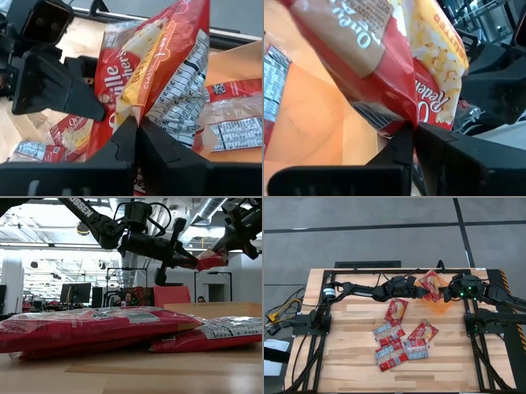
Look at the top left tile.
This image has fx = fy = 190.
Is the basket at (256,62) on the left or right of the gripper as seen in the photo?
right

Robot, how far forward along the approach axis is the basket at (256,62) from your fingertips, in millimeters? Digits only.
181

